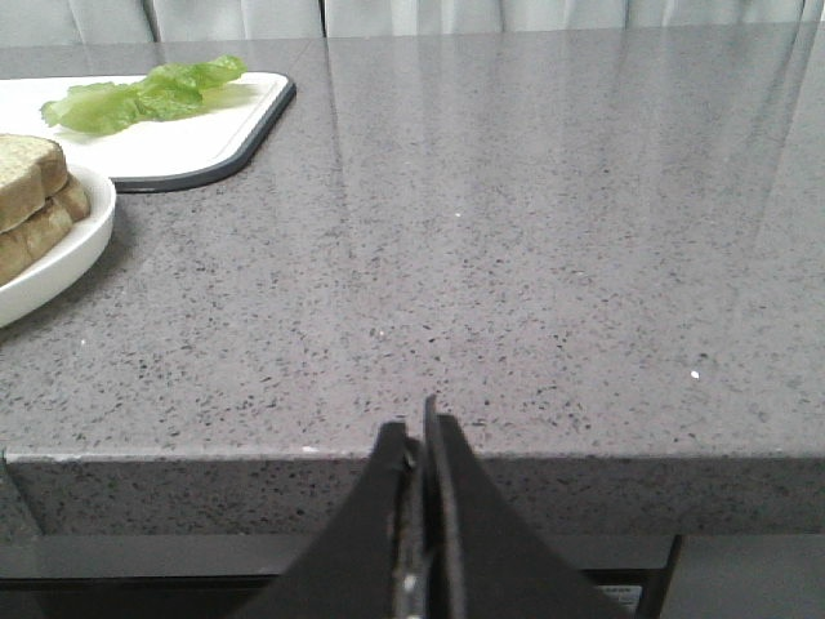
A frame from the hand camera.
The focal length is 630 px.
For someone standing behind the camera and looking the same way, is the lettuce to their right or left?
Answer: left
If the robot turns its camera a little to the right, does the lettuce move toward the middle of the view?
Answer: no
